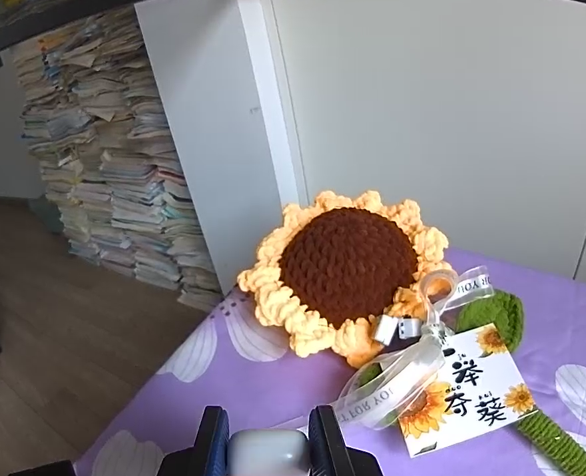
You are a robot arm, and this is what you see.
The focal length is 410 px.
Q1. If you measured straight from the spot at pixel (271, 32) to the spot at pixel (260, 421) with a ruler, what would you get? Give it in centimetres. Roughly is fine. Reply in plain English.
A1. The distance of the spot at pixel (271, 32) from the spot at pixel (260, 421) is about 58 centimetres.

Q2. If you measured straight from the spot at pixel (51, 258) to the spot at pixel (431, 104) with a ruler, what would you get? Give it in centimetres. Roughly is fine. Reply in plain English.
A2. The distance of the spot at pixel (51, 258) from the spot at pixel (431, 104) is about 172 centimetres.

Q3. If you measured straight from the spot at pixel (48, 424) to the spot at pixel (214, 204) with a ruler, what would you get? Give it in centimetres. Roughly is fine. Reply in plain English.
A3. The distance of the spot at pixel (48, 424) from the spot at pixel (214, 204) is about 77 centimetres.

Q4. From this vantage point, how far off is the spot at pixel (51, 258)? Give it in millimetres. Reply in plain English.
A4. The camera sees the spot at pixel (51, 258) at a depth of 1660 millimetres.

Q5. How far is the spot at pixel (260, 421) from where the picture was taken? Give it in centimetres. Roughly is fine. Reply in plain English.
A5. The spot at pixel (260, 421) lies at roughly 32 centimetres from the camera.

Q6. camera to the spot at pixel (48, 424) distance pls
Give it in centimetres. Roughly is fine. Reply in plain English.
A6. The depth of the spot at pixel (48, 424) is 91 centimetres.

